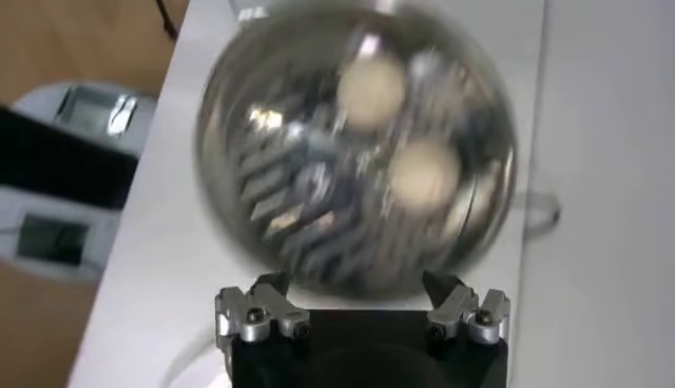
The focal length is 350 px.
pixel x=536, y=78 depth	23.1 inches
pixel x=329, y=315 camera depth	6.3 inches
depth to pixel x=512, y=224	21.2 inches
